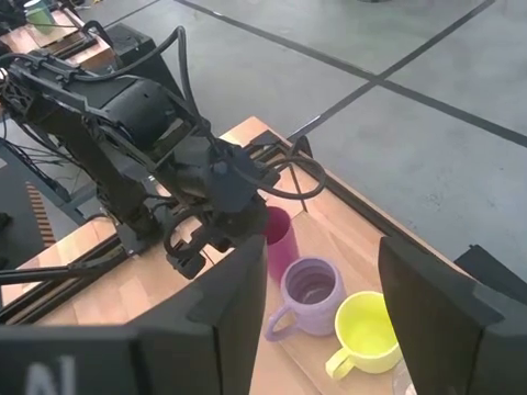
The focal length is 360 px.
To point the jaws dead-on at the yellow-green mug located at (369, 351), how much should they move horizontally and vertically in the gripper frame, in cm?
right by 9.4 centimetres, down by 31.5 centimetres
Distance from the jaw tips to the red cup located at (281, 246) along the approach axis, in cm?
37.9 centimetres
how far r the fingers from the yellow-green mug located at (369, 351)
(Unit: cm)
43.6 centimetres
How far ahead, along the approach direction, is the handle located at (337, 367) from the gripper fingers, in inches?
10.4 inches
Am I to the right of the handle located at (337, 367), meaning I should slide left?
no
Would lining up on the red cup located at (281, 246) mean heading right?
no
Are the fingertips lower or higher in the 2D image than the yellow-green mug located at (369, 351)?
higher
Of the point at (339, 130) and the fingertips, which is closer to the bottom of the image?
the fingertips
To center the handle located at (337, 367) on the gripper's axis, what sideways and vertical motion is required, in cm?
right by 4.8 centimetres, down by 32.0 centimetres
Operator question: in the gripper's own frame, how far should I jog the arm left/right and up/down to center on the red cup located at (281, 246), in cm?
left by 2.9 centimetres, down by 20.2 centimetres
